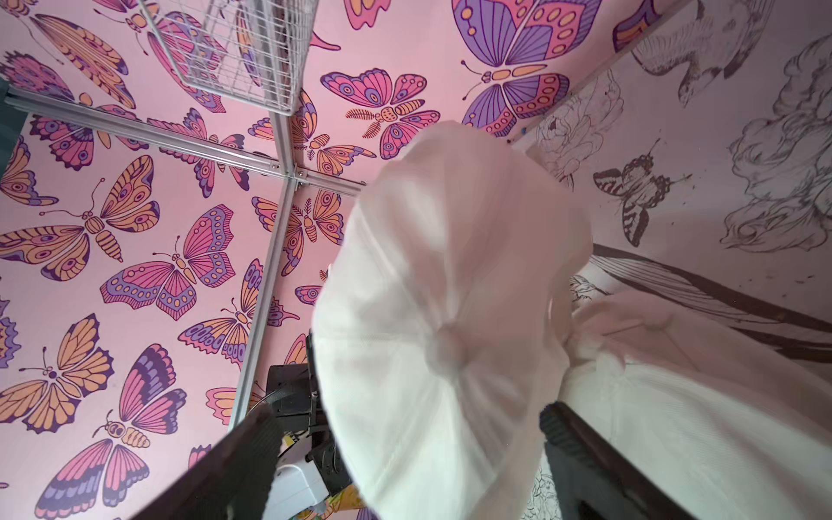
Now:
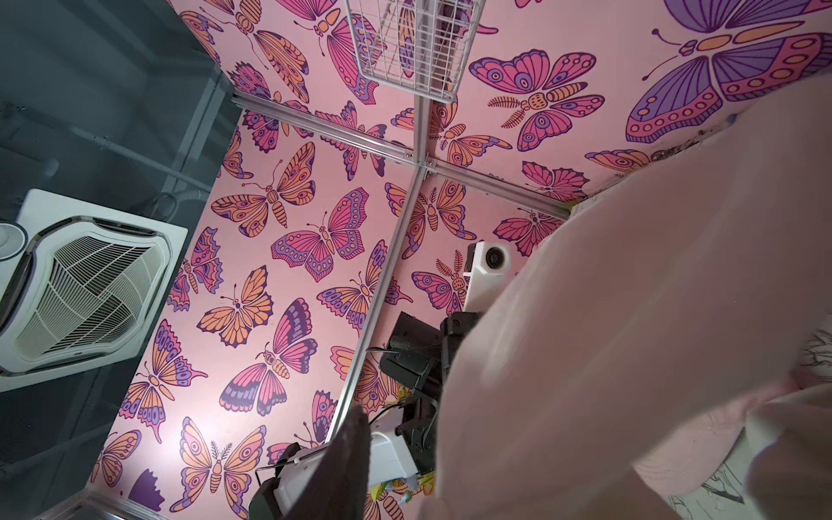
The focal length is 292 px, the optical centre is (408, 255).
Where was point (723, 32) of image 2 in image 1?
[505, 67]
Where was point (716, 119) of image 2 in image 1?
[515, 131]
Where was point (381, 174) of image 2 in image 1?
[245, 188]
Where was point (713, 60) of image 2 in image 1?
[503, 87]
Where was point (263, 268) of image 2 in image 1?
[90, 318]
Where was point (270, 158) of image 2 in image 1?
[83, 177]
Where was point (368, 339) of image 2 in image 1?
[251, 372]
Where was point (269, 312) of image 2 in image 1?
[108, 372]
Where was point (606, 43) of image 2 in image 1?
[431, 68]
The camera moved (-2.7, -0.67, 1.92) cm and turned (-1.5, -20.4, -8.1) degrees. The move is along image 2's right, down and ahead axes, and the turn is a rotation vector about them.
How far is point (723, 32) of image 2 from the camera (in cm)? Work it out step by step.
In image 1: (505, 67)
Lens distortion: small, but non-square pixels can throw off triangulation
Depth by eye ~ 29.7 cm
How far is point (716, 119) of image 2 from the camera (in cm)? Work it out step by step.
In image 1: (515, 131)
Lens distortion: small, but non-square pixels can throw off triangulation
Depth by eye ~ 38.6 cm
